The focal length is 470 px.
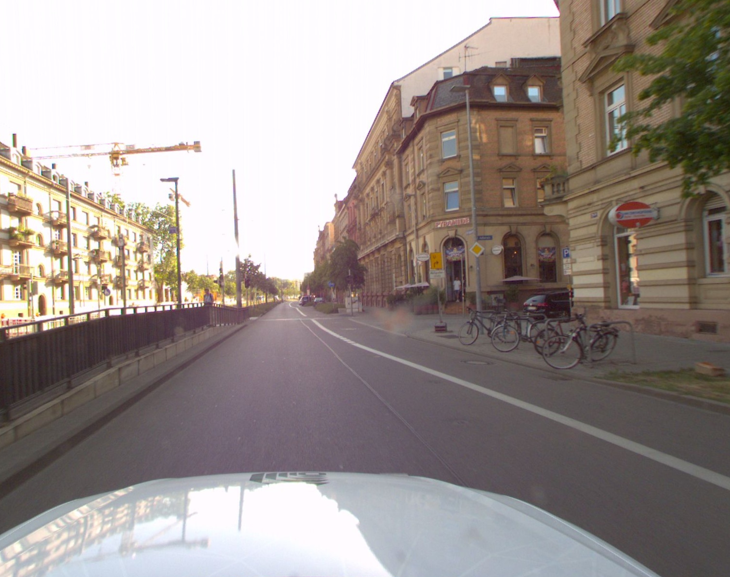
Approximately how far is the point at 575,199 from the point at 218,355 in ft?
43.5

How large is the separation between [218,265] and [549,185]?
68.7ft

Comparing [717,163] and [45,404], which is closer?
[45,404]

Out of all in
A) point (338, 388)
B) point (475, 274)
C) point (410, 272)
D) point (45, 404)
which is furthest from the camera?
point (410, 272)

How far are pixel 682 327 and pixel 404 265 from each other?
92.3ft

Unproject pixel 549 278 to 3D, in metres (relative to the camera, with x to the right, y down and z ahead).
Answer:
(11.63, -0.62, 33.48)

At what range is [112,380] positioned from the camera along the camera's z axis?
6.78 metres

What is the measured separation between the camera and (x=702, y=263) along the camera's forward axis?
1332cm

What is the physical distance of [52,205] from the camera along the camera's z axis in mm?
46317

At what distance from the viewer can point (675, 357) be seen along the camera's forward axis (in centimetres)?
1048

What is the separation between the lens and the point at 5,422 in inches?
162

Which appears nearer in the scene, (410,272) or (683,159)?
(683,159)

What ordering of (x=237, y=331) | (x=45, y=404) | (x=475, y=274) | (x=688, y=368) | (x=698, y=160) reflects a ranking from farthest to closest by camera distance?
1. (x=475, y=274)
2. (x=237, y=331)
3. (x=688, y=368)
4. (x=698, y=160)
5. (x=45, y=404)

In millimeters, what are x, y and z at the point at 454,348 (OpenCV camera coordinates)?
(2410, 1696, 14052)

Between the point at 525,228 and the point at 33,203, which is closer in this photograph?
the point at 525,228

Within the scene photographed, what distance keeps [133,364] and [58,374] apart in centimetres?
246

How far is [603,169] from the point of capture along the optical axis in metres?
16.2

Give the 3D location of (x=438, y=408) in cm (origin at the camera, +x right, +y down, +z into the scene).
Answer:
(91, 159, 653)

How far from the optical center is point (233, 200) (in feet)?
95.5

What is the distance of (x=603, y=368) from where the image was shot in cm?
992

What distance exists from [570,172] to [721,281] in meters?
6.70

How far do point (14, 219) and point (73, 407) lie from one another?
45457mm

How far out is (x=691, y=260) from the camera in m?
13.4
